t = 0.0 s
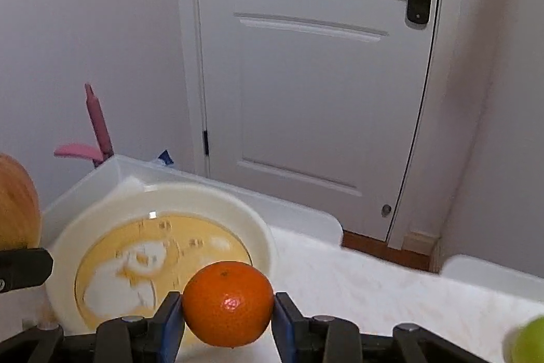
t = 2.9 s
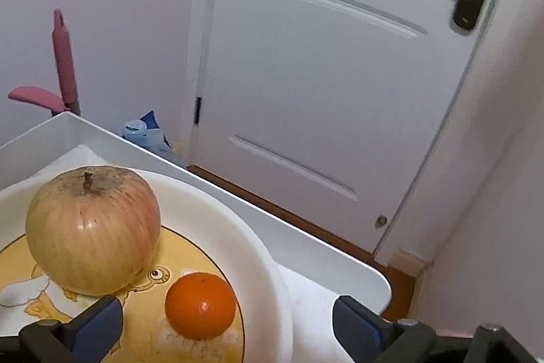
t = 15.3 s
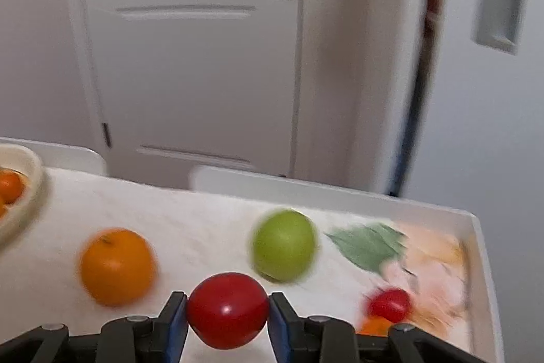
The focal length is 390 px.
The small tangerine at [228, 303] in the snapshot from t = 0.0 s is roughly 1.2 inches across.
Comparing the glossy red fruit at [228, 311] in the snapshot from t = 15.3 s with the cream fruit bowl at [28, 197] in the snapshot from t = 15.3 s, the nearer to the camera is the glossy red fruit.
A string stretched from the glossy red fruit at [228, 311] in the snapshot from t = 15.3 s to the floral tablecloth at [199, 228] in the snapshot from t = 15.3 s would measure 8.9 inches.
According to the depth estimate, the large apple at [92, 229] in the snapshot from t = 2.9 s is 6.6 inches from the camera.
